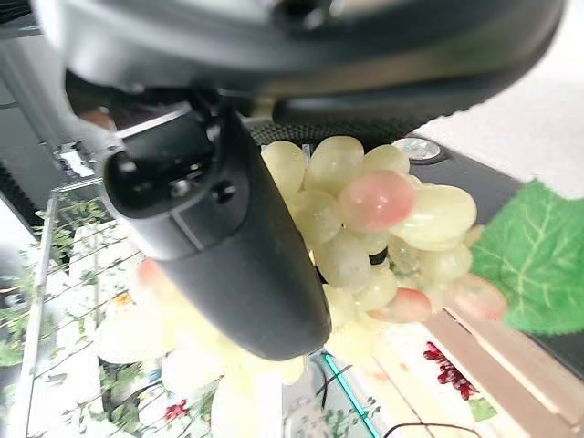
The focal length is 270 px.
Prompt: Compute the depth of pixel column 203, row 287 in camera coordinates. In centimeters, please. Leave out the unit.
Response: 6

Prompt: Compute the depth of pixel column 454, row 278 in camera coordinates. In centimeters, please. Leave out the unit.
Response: 11

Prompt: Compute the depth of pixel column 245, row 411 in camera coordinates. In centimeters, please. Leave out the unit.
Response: 12

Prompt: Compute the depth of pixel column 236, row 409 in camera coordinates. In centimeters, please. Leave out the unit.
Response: 11

